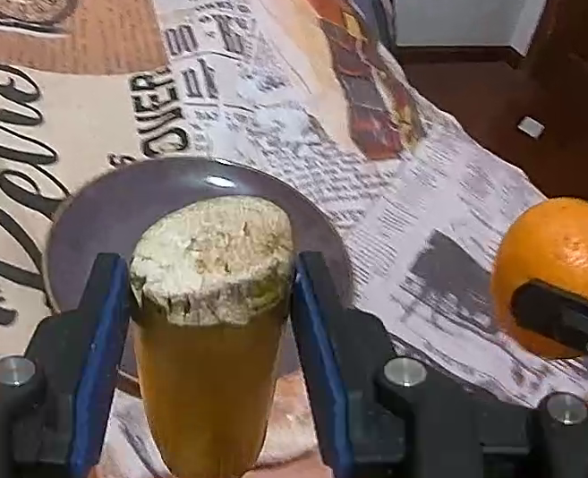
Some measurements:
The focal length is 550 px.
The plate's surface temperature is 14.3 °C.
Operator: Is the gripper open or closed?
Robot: Partly open, around an object
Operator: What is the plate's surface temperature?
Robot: 14.3 °C
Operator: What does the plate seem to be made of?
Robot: The plate seems to be made of glazed ceramic.
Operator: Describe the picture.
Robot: Black gripper fingers with blue pads are around a yellow-brown object with a rough, pale top, above a dark purplish plate on a newspaper-print cloth, with an orange at the right.
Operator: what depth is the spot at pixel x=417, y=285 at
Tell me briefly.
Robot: The camera is 399 mm from the spot at pixel x=417, y=285.
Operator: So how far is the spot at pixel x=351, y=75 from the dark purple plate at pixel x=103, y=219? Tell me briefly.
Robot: I'd say 337 mm.
